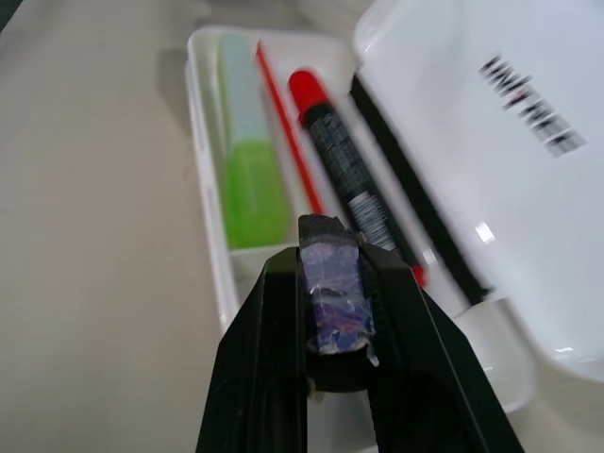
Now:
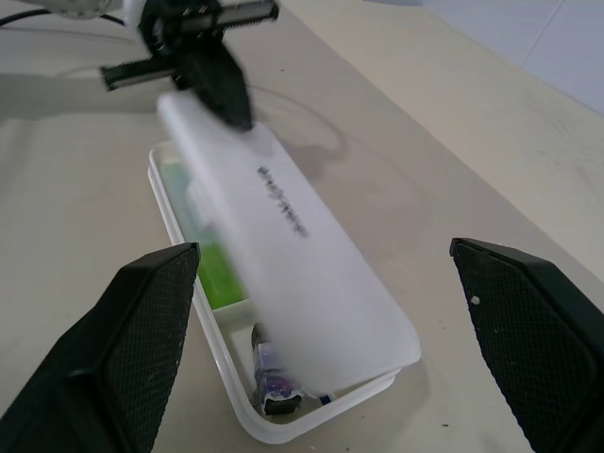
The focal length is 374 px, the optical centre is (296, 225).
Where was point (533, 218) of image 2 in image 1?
out of view
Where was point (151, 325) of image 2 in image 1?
on the gripper
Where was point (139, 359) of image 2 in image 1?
on the gripper
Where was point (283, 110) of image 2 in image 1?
hidden
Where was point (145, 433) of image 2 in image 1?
on the gripper
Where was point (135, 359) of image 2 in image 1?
on the gripper
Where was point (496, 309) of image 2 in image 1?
on the gripper
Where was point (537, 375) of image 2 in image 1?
on the gripper
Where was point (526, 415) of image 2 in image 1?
on the gripper
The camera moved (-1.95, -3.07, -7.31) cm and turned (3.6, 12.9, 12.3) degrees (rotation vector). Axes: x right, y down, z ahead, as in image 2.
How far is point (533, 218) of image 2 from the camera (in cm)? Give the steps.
In image 1: out of view, so can't triangulate
Depth ~ 36.4 cm
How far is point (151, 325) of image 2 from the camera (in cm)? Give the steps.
In image 1: it moves with the camera, so can't triangulate
Depth ~ 7.1 cm
